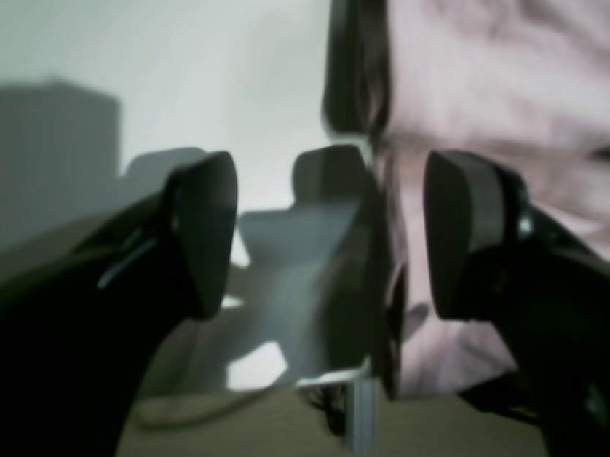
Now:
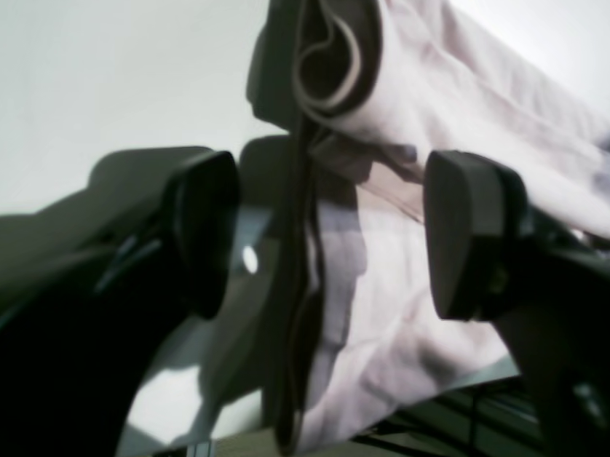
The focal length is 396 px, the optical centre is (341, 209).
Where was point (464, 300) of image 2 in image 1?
on the gripper
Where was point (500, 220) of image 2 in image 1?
on the gripper
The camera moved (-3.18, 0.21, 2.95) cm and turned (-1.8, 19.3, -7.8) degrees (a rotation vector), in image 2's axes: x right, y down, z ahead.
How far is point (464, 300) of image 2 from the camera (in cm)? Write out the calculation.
Match in image 1: it moves with the camera, so can't triangulate
Depth ≈ 8.2 cm
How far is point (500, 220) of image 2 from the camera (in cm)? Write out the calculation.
Match in image 1: it moves with the camera, so can't triangulate
Depth ≈ 7.4 cm
